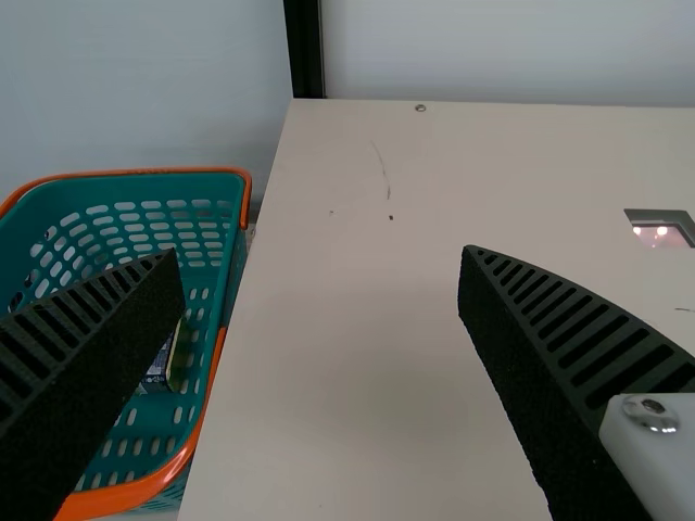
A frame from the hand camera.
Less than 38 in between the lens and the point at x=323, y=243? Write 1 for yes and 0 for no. 1
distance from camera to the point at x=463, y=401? roughly 29.1 cm
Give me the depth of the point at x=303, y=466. roughly 26.3 cm
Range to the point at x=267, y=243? roughly 38.8 cm
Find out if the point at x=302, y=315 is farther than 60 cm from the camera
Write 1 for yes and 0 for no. 0
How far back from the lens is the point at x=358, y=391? roughly 29.6 cm
